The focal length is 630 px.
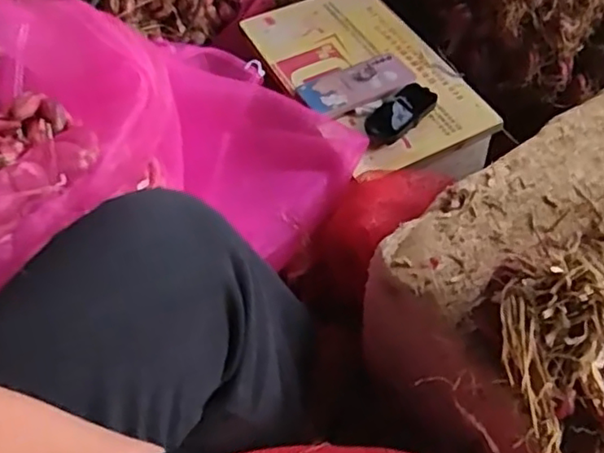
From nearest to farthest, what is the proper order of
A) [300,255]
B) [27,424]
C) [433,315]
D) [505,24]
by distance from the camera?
[27,424] → [433,315] → [300,255] → [505,24]

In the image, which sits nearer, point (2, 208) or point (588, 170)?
point (2, 208)

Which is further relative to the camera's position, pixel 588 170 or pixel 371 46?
pixel 371 46

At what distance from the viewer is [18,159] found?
0.514 metres

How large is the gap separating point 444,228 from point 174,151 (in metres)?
0.261

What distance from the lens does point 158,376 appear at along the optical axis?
0.379 meters

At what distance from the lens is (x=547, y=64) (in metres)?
0.936

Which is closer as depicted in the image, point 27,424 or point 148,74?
point 27,424

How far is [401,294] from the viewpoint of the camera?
0.586 m

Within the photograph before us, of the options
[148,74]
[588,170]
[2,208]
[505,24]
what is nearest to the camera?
[148,74]

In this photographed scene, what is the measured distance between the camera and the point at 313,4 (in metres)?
1.027

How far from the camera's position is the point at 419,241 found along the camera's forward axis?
597 mm

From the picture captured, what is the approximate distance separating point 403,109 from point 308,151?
146 mm

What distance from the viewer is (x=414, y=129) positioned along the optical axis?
0.844 meters

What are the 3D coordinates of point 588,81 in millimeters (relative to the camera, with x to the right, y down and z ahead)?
(447, -226, 934)

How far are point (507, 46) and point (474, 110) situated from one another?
15.5cm

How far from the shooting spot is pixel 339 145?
80.5 centimetres

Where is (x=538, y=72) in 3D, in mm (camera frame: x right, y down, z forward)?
(370, -240, 945)

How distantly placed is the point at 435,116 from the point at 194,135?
1.089 feet

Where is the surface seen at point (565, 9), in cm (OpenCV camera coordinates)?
(39.2, -32.4, 89.4)

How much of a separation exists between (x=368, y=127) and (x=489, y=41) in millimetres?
281

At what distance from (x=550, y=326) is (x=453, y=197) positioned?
0.657 ft

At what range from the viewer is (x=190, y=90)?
2.696 feet
